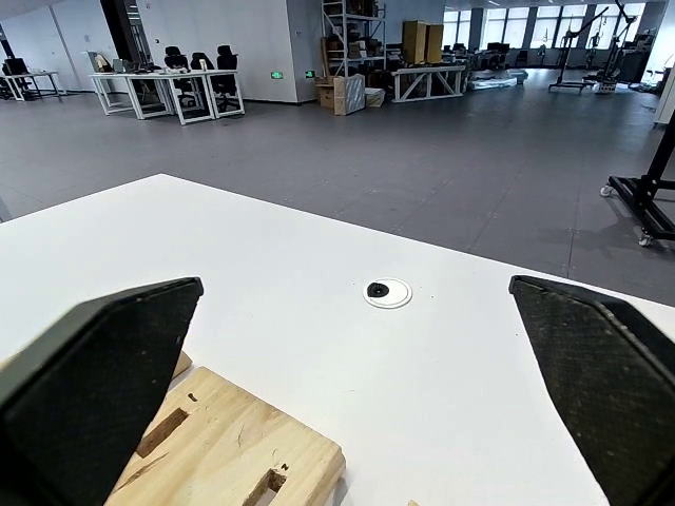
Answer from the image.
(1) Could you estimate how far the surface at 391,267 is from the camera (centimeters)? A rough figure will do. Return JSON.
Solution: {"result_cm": 42}
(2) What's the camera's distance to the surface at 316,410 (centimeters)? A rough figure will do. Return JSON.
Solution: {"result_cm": 26}
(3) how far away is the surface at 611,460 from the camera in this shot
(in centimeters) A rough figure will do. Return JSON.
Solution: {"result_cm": 6}
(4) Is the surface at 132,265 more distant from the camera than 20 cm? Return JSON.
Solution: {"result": true}
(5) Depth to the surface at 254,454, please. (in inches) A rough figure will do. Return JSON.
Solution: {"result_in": 8}
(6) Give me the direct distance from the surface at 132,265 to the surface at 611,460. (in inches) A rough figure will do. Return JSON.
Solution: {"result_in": 21}
